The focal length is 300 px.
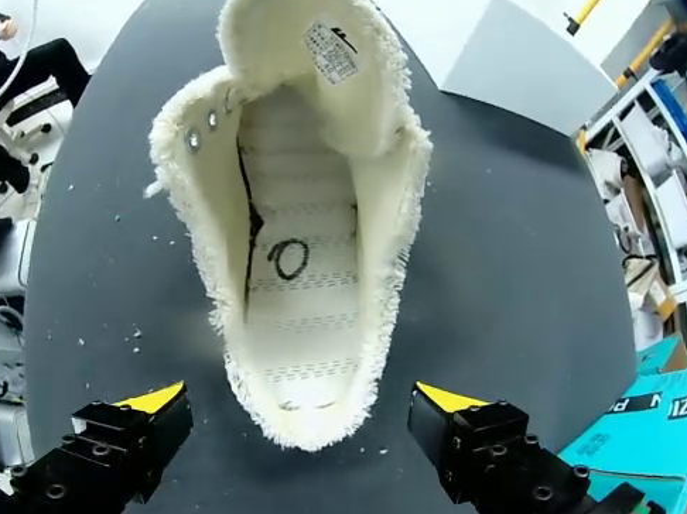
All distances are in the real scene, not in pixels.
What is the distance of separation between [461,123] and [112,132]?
12.88 inches

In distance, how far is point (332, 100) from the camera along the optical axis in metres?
0.132

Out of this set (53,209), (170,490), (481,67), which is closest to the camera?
(170,490)

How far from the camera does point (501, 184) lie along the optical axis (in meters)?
0.254

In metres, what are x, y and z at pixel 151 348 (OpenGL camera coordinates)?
(-0.108, -0.051, -0.139)

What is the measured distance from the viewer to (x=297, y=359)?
0.148m

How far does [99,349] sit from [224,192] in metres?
0.124

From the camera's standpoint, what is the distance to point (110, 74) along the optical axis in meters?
0.204

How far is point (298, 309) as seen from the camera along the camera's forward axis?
157 mm

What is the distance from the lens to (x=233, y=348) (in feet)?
0.352

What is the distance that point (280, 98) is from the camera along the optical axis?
8.22 inches

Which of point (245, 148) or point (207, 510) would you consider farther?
point (245, 148)

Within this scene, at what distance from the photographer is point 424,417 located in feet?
0.301

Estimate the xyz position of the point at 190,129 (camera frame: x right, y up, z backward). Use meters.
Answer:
(-0.053, 0.048, -0.090)

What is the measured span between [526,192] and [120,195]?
35.9cm

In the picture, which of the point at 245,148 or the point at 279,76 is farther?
the point at 245,148

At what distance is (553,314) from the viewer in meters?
0.220

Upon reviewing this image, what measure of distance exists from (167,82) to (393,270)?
0.871 feet

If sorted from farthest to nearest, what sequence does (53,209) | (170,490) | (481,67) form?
(481,67) → (53,209) → (170,490)

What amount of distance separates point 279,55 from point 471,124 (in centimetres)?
23.7

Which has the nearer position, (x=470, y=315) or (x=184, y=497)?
(x=184, y=497)

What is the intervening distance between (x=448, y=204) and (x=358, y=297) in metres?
0.116

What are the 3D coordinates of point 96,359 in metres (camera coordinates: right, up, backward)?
(-0.147, -0.059, -0.126)
